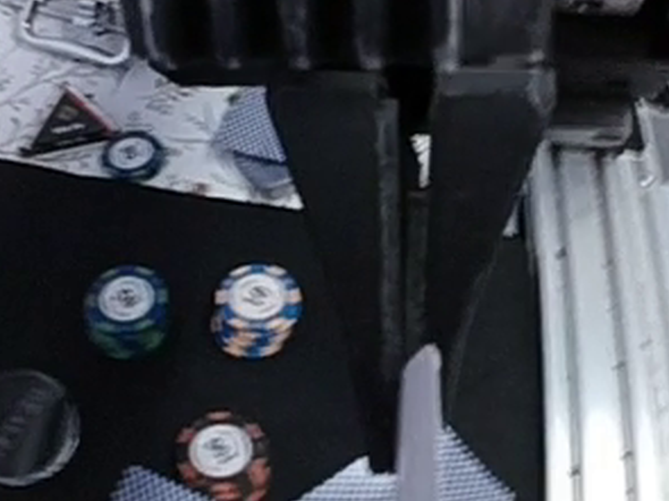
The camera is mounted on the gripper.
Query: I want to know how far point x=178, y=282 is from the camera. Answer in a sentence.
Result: The range from the camera to point x=178, y=282 is 41.8 centimeters.
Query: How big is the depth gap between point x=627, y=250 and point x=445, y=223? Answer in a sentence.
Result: Seen from the camera, point x=627, y=250 lies further off than point x=445, y=223 by about 31.7 centimeters.
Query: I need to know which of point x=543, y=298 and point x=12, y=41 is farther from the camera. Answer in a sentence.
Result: Between point x=543, y=298 and point x=12, y=41, the greater distance from the camera belongs to point x=12, y=41.
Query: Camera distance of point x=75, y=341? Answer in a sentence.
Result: Point x=75, y=341 lies at roughly 39.2 centimeters from the camera.
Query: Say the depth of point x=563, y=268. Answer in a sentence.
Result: Relative to the camera, point x=563, y=268 sits at a depth of 44.1 centimeters.
